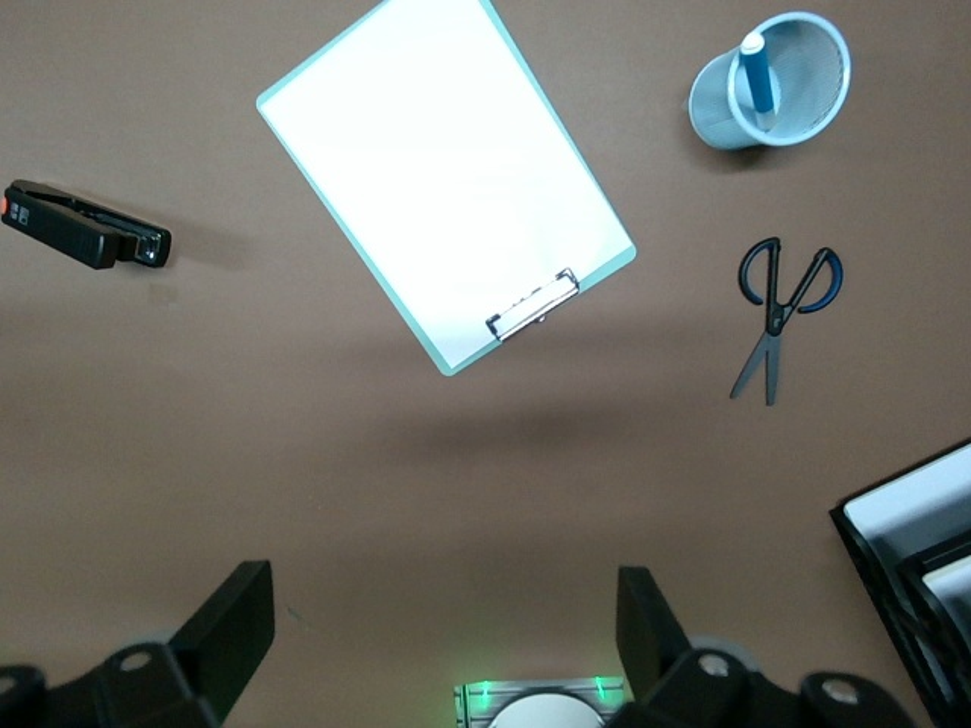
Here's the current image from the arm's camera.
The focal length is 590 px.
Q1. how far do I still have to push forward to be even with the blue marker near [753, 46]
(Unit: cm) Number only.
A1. 27.0

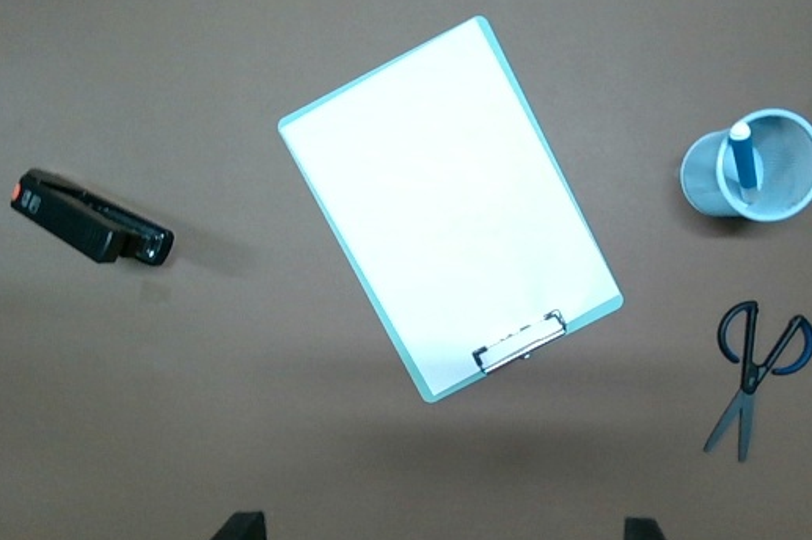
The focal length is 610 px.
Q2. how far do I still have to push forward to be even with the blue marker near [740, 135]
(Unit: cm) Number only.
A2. 32.5

